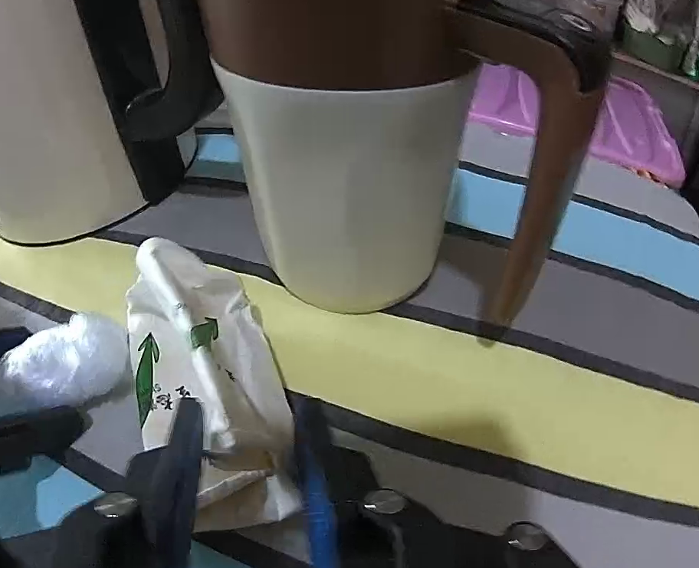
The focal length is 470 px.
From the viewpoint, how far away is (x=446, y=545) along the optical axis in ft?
0.231

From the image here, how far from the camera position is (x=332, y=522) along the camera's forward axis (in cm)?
7.6

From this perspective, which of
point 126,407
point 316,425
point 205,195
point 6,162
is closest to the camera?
point 316,425

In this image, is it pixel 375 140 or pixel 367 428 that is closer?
pixel 375 140

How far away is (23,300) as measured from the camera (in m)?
0.183

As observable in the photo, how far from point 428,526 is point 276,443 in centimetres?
5.9

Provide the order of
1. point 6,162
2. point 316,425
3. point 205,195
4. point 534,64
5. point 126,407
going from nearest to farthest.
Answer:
point 534,64
point 316,425
point 126,407
point 6,162
point 205,195

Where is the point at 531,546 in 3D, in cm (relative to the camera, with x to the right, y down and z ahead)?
(3.6, 4.6, 7.2)

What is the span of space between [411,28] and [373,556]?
0.108m

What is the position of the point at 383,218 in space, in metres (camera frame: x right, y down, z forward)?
(0.011, -0.020, 0.144)

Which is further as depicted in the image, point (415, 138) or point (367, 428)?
point (367, 428)

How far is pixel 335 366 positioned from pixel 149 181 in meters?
0.138

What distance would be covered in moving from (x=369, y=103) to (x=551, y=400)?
118mm

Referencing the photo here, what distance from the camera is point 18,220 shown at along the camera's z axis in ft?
0.653

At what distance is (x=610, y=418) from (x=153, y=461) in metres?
0.153

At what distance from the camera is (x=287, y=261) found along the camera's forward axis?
17.2 centimetres

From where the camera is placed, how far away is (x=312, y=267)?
166 millimetres

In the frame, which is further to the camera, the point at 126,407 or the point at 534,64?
the point at 126,407

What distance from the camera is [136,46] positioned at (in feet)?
0.582

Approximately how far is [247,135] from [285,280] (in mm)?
66

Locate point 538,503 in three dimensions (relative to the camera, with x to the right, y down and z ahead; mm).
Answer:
(64, 68, 132)

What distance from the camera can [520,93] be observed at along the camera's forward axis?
0.725 metres

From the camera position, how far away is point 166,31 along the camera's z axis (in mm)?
145
